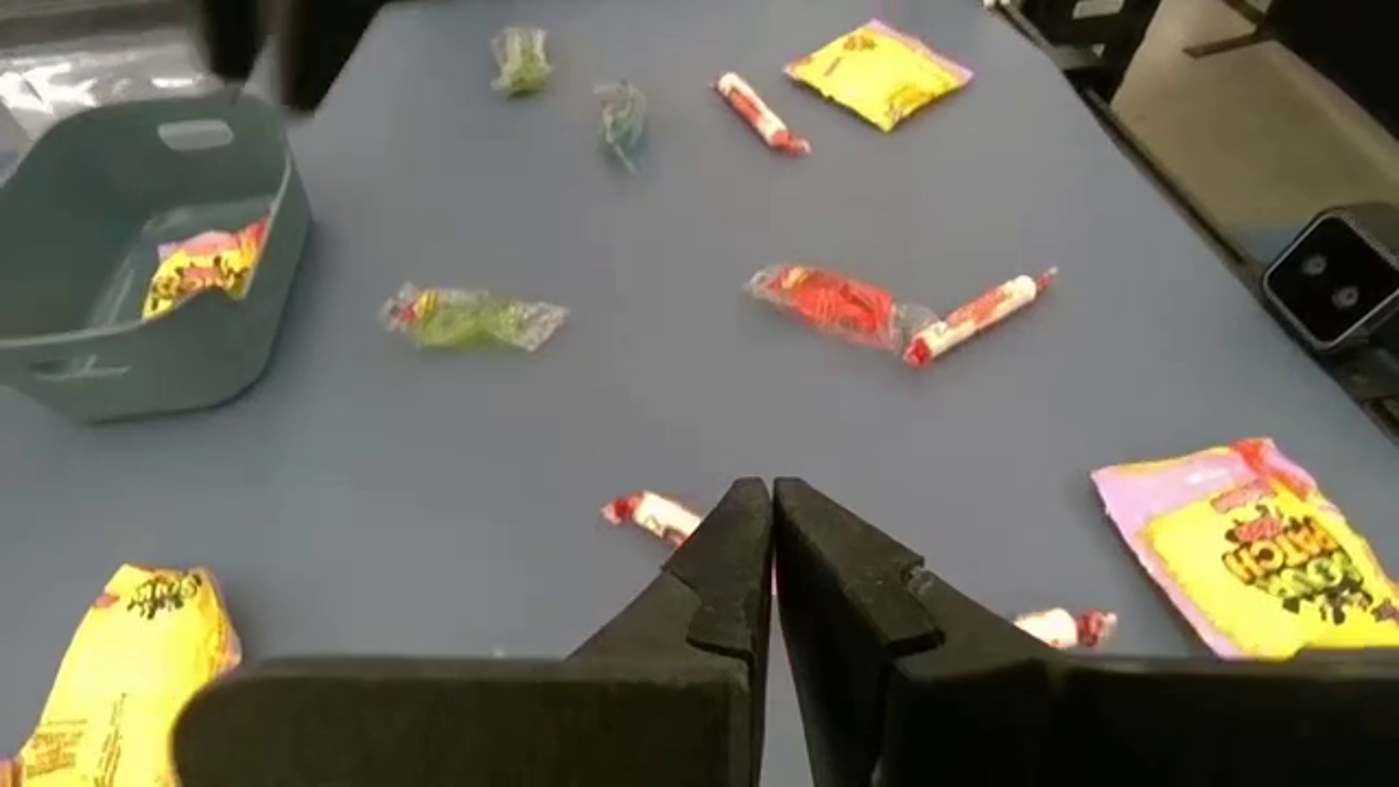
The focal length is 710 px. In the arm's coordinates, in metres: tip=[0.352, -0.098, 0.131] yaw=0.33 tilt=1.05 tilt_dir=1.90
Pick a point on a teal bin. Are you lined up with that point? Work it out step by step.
Teal bin: pixel (147, 173)
Spot straight below the gripper: (745, 749)
Offset right in the image ≈ -0.285 m
Offset up in the image ≈ 0.251 m
Image right, in the arm's axes = (cos(yaw), sin(yaw)) = (cos(0.33), sin(0.33)) = (0.946, 0.324)
Image up, in the arm's axes = (-sin(yaw), cos(yaw)) = (-0.324, 0.946)
Move = offset right * image right + offset up * image up = -0.285 * (0.946, 0.324) + 0.251 * (-0.324, 0.946) = (-0.351, 0.145) m
Target = tip + move = (0.352, -0.098) + (-0.351, 0.145) = (0.001, 0.047) m
Distance to move = sqrt((-0.351)^2 + 0.145^2) = 0.380 m
Lined up (within 0.02 m)? 0.380 >= 0.02, so no
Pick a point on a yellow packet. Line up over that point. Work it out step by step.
Yellow packet: pixel (877, 68)
Spot straight below the gripper: (745, 749)
Offset right in the image ≈ 0.092 m
Offset up in the image ≈ 0.371 m
Image right, in the arm's axes = (cos(yaw), sin(yaw)) = (cos(0.33), sin(0.33)) = (0.946, 0.324)
Image up, in the arm's axes = (-sin(yaw), cos(yaw)) = (-0.324, 0.946)
Move = offset right * image right + offset up * image up = 0.092 * (0.946, 0.324) + 0.371 * (-0.324, 0.946) = (-0.033, 0.381) m
Target = tip + move = (0.352, -0.098) + (-0.033, 0.381) = (0.319, 0.283) m
Distance to move = sqrt((-0.033)^2 + 0.381^2) = 0.382 m
Lined up to begin with (within 0.02 m)? 0.382 >= 0.02, so no
